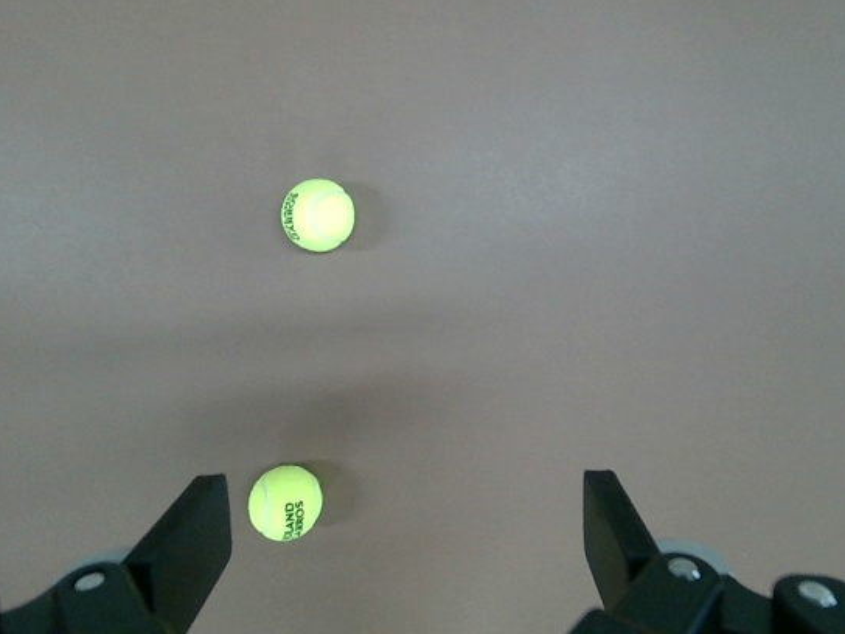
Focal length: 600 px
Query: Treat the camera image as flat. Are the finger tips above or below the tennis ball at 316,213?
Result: Below
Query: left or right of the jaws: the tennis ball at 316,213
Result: Left
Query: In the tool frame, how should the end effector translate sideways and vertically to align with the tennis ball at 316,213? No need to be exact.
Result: Left: 10 centimetres, up: 6 centimetres
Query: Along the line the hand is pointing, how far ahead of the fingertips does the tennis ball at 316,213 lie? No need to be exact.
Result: Around 38 centimetres
